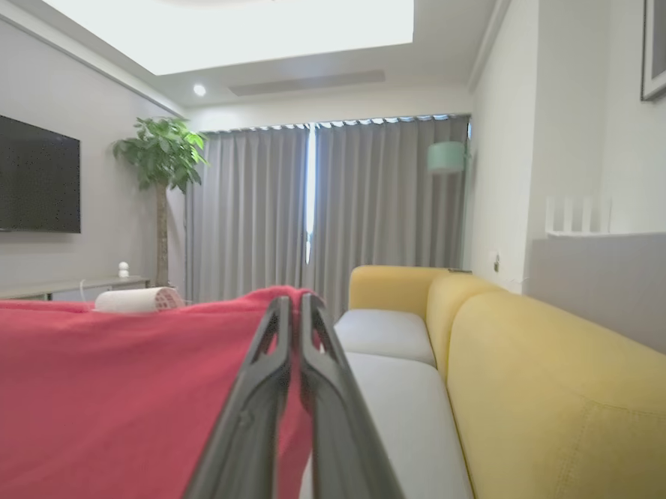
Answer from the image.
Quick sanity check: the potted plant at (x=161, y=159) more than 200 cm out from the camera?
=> Yep.
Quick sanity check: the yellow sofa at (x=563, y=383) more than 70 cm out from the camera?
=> Nope.
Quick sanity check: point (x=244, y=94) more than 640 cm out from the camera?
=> Nope.
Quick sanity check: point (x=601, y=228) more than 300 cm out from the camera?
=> Nope.
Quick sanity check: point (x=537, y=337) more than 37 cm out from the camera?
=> Yep.
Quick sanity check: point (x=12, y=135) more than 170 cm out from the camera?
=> Yep.
